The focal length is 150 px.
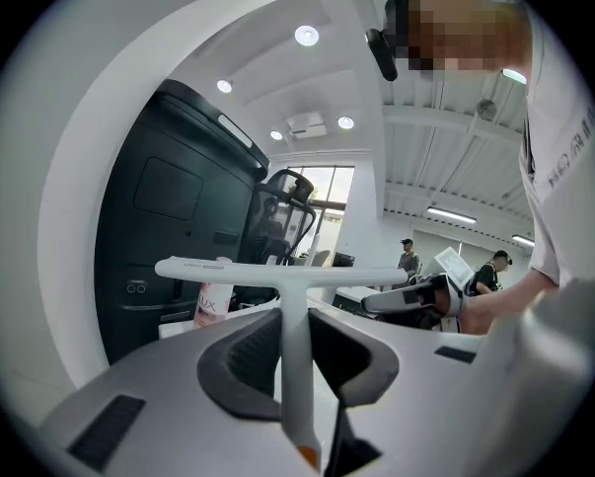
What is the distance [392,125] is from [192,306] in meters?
2.543

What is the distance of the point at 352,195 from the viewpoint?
4672mm

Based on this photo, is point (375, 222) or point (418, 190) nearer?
point (418, 190)

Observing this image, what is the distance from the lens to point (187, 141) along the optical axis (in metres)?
0.277

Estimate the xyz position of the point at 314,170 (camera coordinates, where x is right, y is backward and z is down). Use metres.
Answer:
(0.676, -5.572, -2.698)

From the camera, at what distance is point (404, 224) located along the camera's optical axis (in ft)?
12.760

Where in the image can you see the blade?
(271,272)

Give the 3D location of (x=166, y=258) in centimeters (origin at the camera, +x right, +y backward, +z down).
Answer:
(-32.9, -29.8, 5.1)

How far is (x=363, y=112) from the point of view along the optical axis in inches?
124.45

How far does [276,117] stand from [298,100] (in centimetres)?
116.4

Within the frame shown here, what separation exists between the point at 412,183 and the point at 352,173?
2.706 metres

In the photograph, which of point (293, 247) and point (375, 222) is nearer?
point (293, 247)

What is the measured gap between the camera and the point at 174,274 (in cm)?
9.6

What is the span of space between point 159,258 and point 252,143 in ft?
1.319

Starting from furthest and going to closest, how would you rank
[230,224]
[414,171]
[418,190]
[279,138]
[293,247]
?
1. [279,138]
2. [418,190]
3. [414,171]
4. [293,247]
5. [230,224]

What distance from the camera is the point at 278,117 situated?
168.32 inches

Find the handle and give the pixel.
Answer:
(294, 381)

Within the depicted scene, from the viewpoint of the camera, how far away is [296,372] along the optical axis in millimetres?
81

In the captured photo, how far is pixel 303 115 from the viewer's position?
3.911 metres
